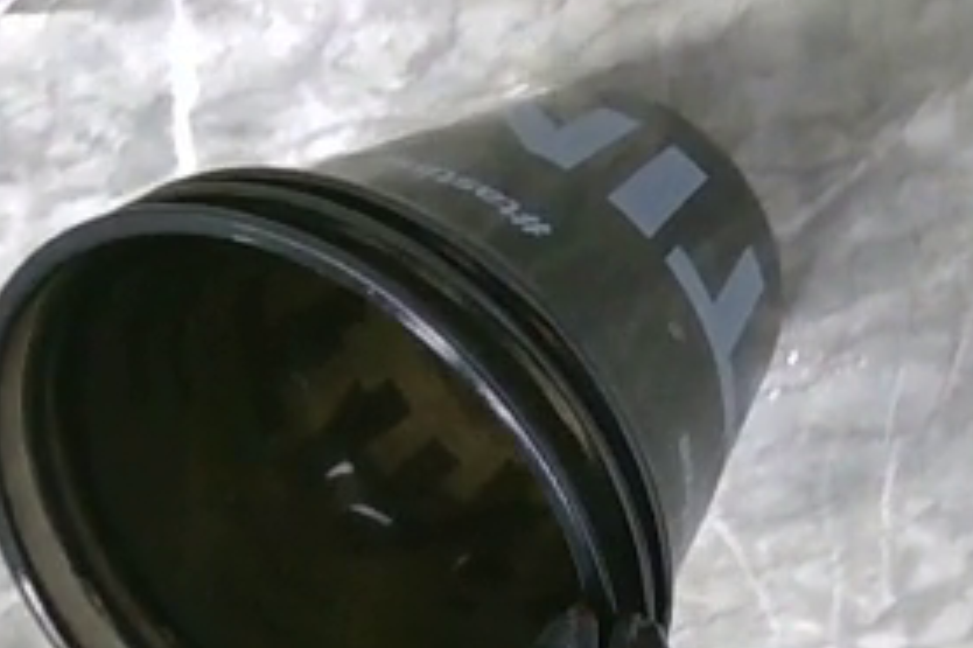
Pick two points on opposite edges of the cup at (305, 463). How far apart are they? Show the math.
Physical size ≈ 12.7 cm
Edges: (50, 629), (743, 179)
Size in the image = √((743 - 50)² + (629 - 179)²) = 826 px
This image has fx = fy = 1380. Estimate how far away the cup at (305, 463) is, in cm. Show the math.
Distance = focal length · physical size / size in the image = 1380 · 12.7 / 826 = 21.2 cm
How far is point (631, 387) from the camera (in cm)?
15.3
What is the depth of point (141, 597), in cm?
18.4
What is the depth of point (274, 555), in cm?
19.6
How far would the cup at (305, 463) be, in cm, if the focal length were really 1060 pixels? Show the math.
Distance = focal length · physical size / size in the image = 1060 · 12.7 / 826 = 16.3 cm
